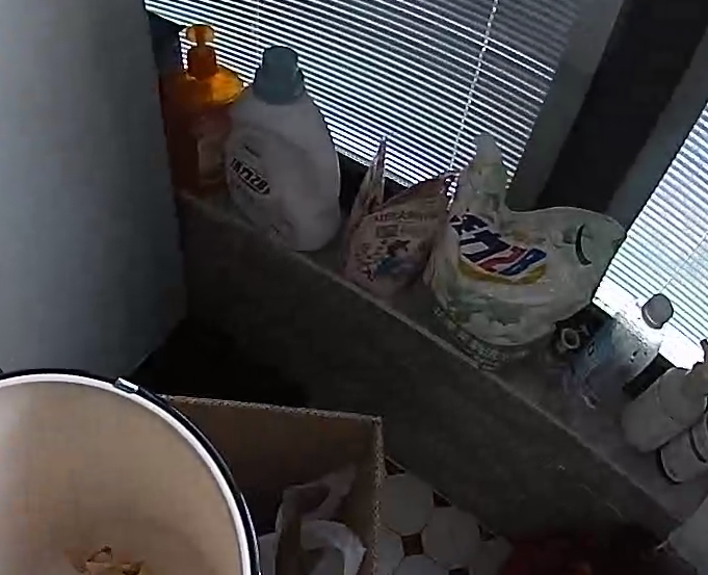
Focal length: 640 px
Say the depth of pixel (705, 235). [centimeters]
Roughly 60.7 centimeters.

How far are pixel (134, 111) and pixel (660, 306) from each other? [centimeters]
Roughly 59.0 centimeters.

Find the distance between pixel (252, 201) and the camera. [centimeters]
Roughly 78.8 centimeters.

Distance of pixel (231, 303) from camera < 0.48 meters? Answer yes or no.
No.

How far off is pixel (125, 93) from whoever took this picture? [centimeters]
Roughly 63.1 centimeters.

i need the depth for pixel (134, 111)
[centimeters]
Roughly 66.1 centimeters.

